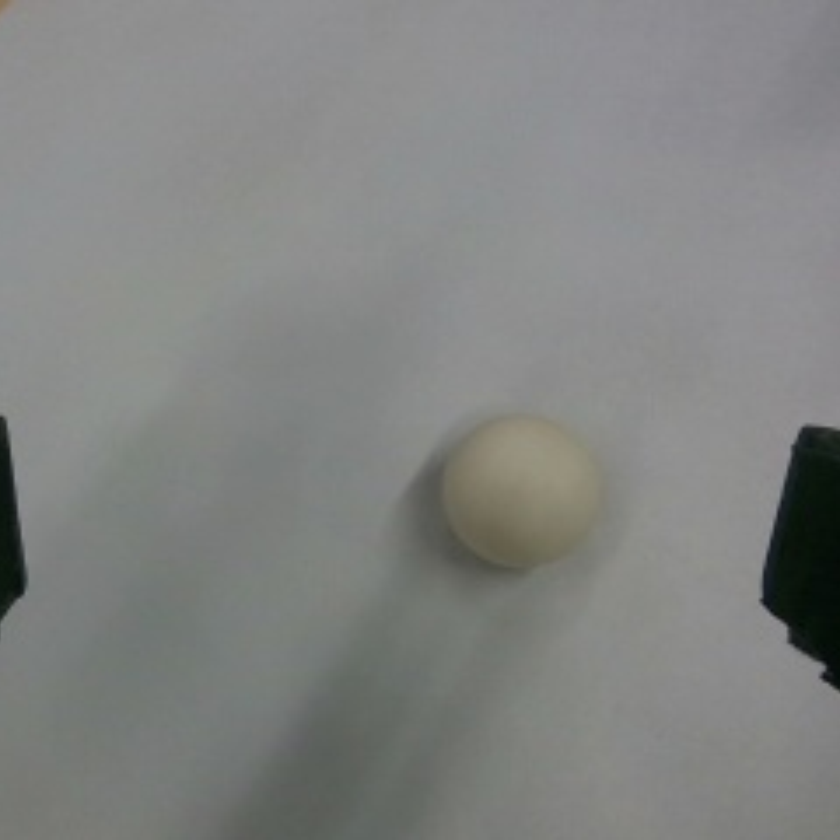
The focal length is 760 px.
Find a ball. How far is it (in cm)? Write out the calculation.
Position in the image: (523, 488)
Edge pixels: (454, 532), (587, 449)
Size in pixels = √((587 - 454)² + (532 - 449)²) = 157 px
Real size ≈ 4.0 cm
Depth = focal length × real size / size in pixels = 760 × 4.0 / 157 = 19.4 cm
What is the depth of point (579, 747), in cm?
19.3
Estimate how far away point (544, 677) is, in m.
0.200
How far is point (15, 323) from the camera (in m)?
0.261
